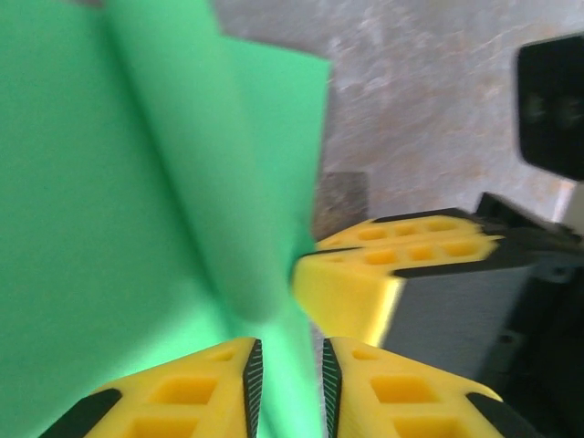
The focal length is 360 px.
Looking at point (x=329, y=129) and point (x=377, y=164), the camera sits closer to point (x=329, y=129).
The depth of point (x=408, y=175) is 17.6 cm.
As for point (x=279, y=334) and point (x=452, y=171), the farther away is point (x=452, y=171).
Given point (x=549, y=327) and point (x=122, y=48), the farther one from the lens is point (x=549, y=327).
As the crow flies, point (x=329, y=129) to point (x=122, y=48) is 7.3 cm.
